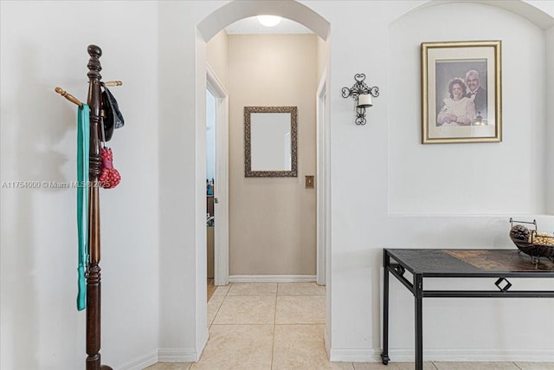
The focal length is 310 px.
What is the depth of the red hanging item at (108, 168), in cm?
149.8
